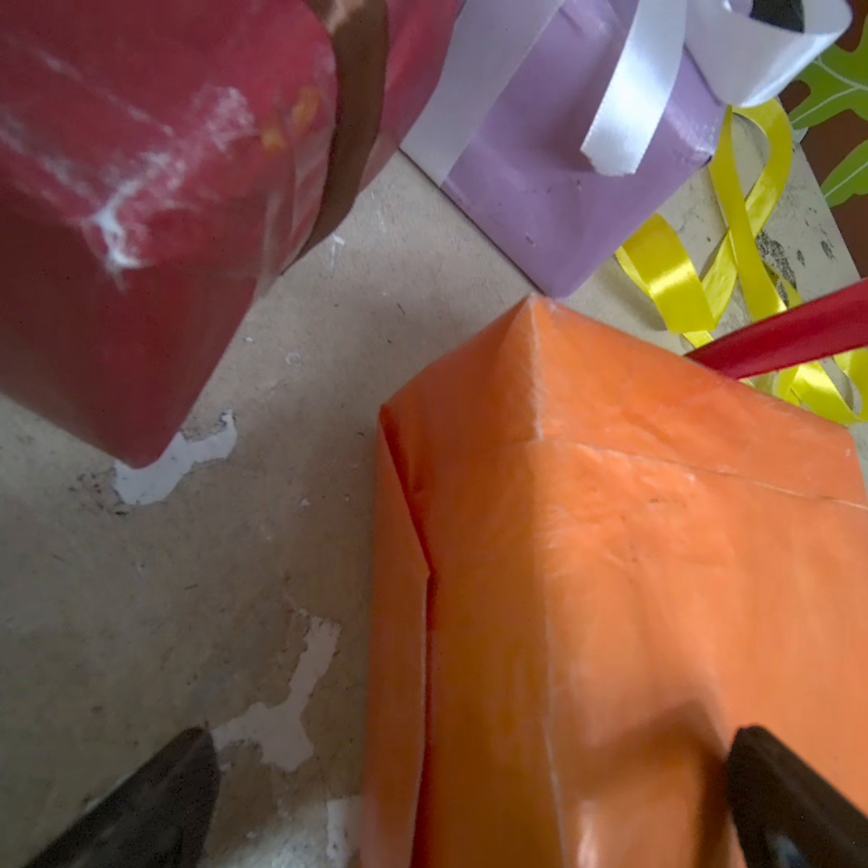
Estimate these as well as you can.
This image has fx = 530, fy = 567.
1. Tell me the horizontal and vertical moves to align the end effector with the tied white bow.
Shift 78 millimeters to the right and 118 millimeters up.
2. Tell me the horizontal and vertical moves to align the end effector with the orange gift box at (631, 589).
Shift 29 millimeters to the right and 23 millimeters up.
3. remaining TCP advance to the orange gift box?
Roughly 17 millimeters.
